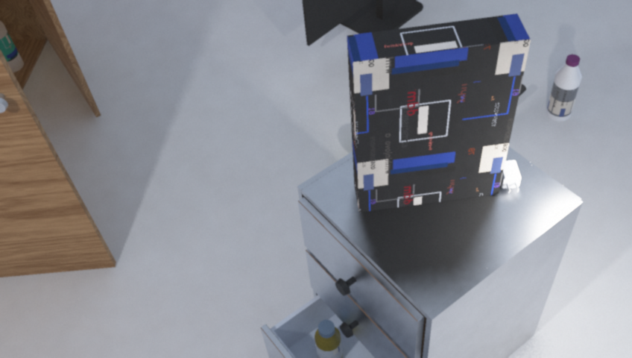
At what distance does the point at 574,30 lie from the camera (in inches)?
74.50

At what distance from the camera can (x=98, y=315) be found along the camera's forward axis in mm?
1414

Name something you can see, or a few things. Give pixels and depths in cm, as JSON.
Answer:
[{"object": "box", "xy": [434, 110], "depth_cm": 86.5}, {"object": "charger", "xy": [510, 176], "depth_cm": 100.4}]

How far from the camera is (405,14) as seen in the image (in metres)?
1.982

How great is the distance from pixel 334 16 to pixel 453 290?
3.617 ft

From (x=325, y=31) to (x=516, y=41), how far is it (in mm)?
1093

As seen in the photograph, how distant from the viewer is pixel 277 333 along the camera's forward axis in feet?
4.109

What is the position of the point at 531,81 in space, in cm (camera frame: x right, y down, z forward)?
(56.7, -25.6, 177.3)

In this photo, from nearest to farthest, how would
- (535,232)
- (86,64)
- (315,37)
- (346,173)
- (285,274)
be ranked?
(535,232)
(346,173)
(285,274)
(315,37)
(86,64)

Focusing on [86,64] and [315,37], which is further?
[86,64]

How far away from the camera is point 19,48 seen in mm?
2020

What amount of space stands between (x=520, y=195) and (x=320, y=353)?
487 mm

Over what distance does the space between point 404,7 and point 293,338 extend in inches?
44.10

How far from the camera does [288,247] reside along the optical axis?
4.886 ft

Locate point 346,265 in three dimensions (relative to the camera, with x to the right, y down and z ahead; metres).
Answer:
(0.046, 0.131, 1.022)

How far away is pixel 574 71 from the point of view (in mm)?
1569

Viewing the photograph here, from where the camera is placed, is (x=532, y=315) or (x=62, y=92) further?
(x=62, y=92)

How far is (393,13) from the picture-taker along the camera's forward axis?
198.8cm
